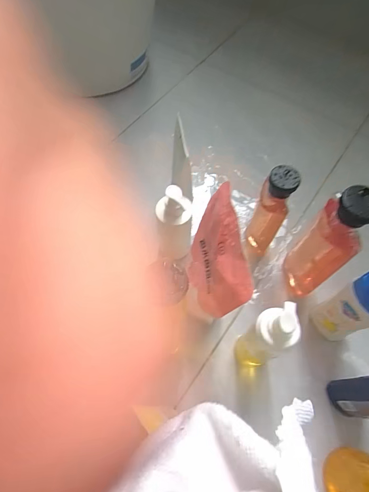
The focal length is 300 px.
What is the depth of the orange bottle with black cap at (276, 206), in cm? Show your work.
Edge pixels: (289, 165), (250, 257)
Physical size ≈ 15.0 cm
Size in pixels = sqrt((289 - 250)^2 + (257 - 165)^2) = 100 px
Depth = focal length * physical size / size in pixels = 300 * 15.0 / 100 = 45.0 cm
